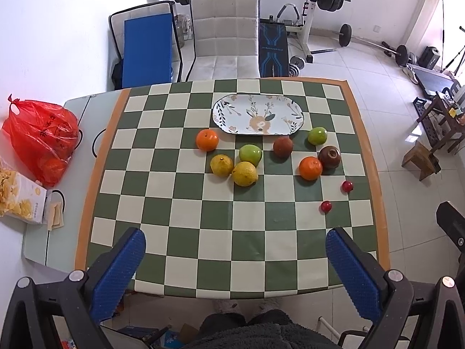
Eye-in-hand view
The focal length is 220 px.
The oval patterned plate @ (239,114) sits 0.659 m from the camera.
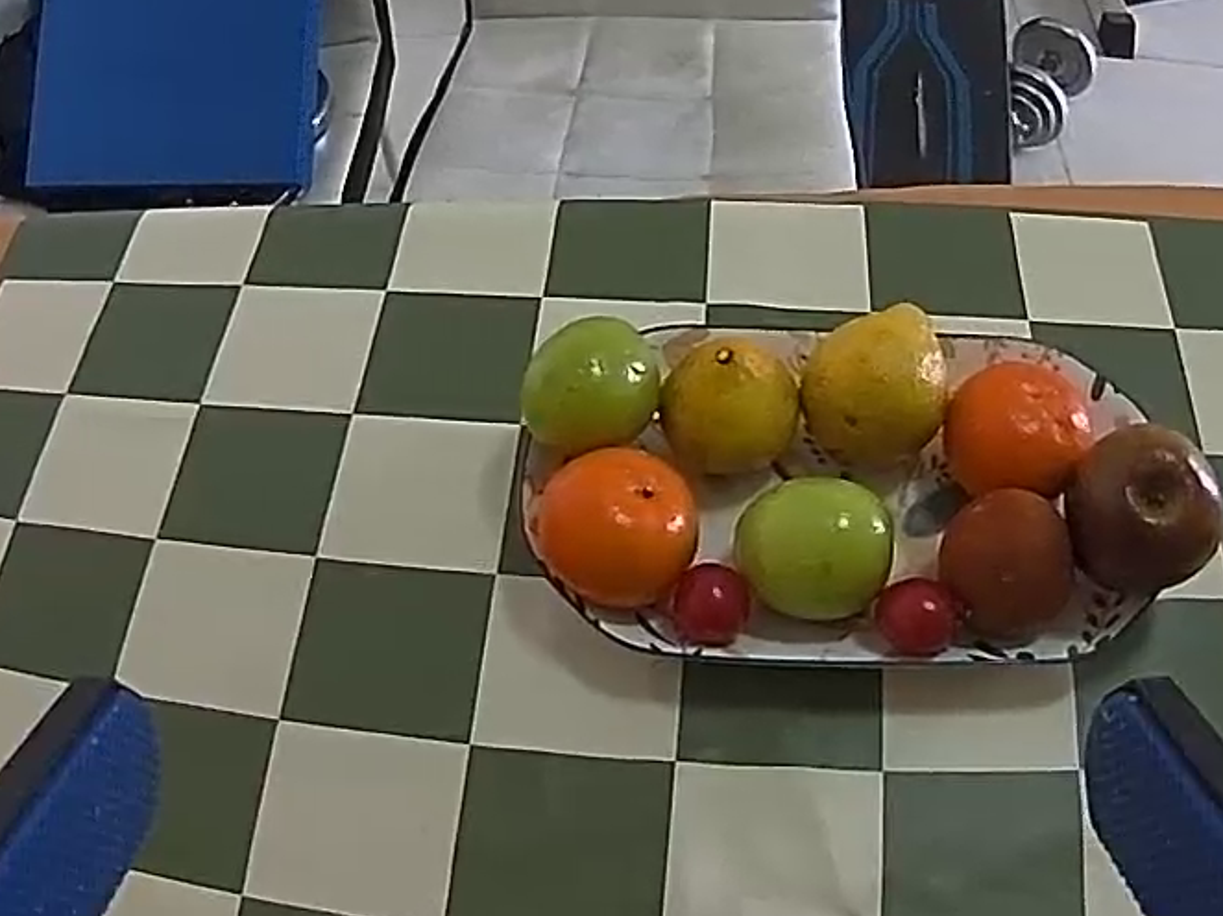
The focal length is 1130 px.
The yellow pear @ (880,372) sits 0.433 m from the camera.
